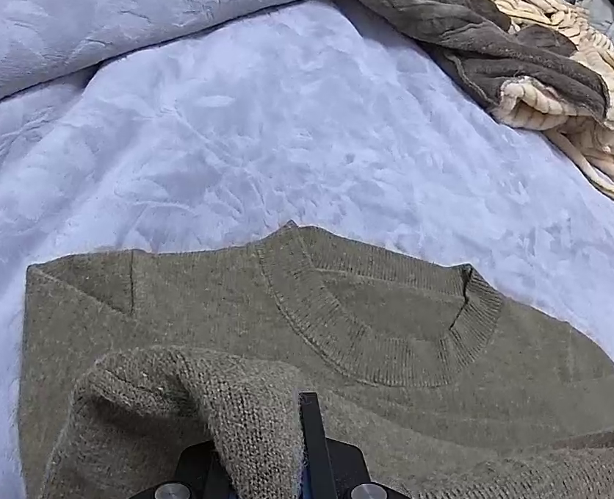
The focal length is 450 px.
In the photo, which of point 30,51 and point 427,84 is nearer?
point 30,51

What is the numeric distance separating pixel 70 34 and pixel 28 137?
0.084m

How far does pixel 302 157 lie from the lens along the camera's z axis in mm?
323

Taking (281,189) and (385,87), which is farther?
(385,87)

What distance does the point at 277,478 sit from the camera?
82 millimetres

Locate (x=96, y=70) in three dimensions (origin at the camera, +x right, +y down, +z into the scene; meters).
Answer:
(-0.165, -0.149, 0.318)

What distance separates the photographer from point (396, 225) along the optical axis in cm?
32.2

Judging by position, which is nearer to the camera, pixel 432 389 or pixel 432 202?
pixel 432 389

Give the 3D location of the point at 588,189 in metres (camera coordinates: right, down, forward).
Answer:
(0.344, -0.080, 0.474)

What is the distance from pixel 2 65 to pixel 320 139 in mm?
241

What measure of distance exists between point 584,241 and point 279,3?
0.407 m

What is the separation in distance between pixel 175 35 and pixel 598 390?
0.472 metres

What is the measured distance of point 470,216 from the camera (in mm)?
363

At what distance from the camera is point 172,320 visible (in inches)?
8.90

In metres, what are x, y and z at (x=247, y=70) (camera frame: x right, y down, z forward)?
(-0.048, -0.153, 0.364)

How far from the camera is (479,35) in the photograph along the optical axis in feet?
1.481

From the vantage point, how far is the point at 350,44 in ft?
1.469

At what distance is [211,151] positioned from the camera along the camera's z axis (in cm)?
30.0

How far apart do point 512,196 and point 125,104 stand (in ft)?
1.119

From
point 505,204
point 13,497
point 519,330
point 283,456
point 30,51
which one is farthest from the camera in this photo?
point 505,204

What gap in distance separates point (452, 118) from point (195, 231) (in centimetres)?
30.2

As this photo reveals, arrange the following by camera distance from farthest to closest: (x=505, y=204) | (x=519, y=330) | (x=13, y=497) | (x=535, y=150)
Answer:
(x=535, y=150) > (x=505, y=204) > (x=519, y=330) > (x=13, y=497)

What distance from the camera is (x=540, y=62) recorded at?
1.419 feet
